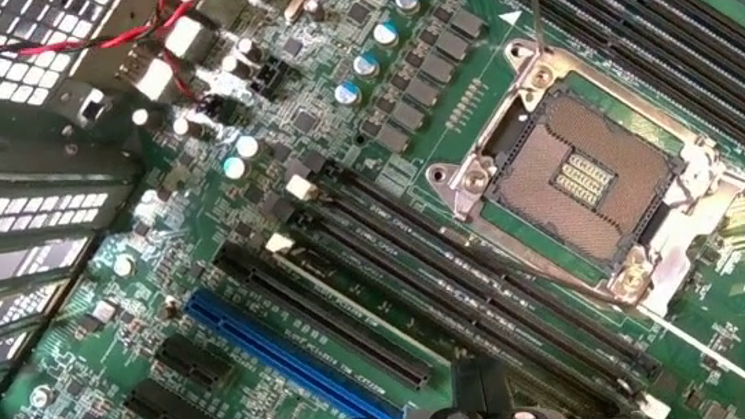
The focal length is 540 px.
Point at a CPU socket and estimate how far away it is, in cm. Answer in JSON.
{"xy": [584, 182], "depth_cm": 20.7}
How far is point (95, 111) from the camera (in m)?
0.18
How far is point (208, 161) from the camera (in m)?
0.21
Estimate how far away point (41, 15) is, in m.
0.15
